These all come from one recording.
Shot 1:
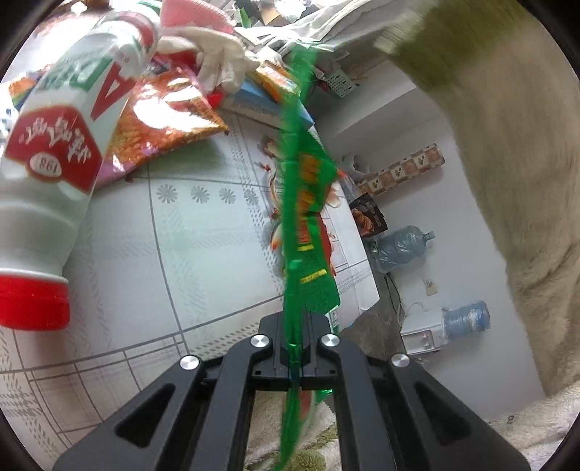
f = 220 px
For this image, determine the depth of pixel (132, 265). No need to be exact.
About 0.1 m
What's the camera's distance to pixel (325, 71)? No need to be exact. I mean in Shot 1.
About 0.9 m
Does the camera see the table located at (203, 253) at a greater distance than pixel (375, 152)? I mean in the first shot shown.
No
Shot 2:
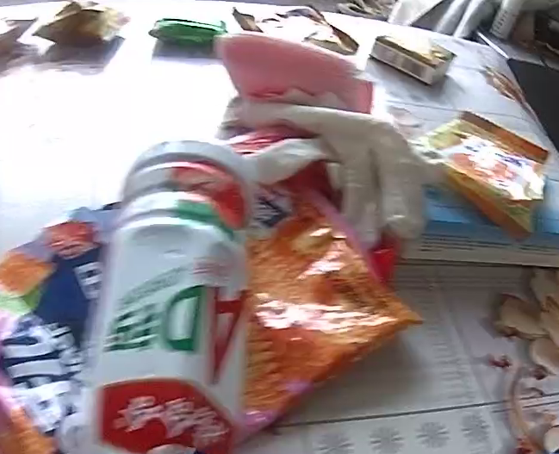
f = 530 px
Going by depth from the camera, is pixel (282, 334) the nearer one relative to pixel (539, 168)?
Yes
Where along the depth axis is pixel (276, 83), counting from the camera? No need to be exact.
About 0.3 m
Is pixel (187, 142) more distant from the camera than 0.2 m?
Yes
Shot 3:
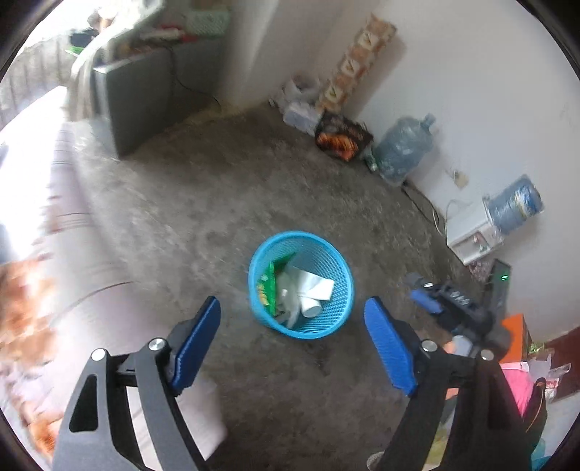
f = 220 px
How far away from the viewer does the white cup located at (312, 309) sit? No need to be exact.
About 0.5 m
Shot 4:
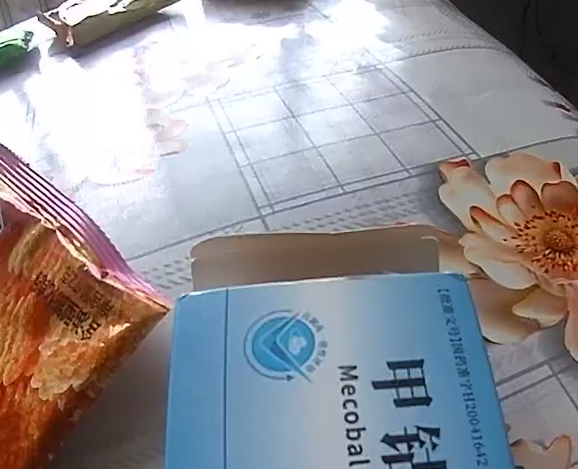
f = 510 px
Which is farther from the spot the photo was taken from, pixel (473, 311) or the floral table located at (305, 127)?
The floral table located at (305, 127)
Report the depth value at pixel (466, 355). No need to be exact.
About 0.1 m
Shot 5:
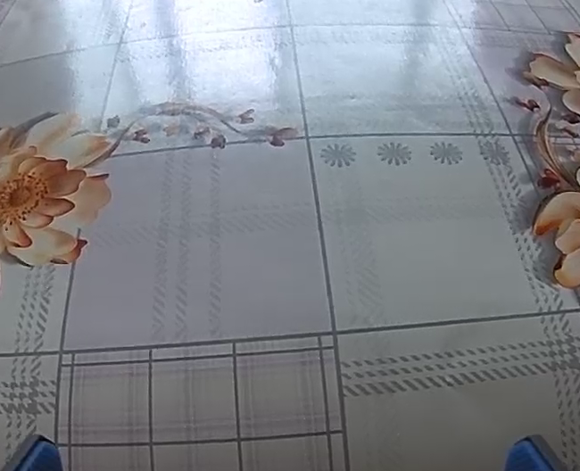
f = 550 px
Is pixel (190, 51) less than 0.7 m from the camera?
Yes
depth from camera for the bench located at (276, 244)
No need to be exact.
About 0.2 m
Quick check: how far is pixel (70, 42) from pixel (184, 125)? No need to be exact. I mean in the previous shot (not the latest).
About 0.2 m
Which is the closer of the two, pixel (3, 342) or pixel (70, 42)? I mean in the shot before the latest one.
Pixel (3, 342)
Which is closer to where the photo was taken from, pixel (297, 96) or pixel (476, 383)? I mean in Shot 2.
Pixel (476, 383)
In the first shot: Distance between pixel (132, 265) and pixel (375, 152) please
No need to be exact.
About 1.9 m
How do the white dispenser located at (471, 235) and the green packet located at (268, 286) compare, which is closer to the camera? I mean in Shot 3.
The green packet
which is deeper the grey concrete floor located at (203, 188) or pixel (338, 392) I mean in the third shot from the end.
The grey concrete floor located at (203, 188)
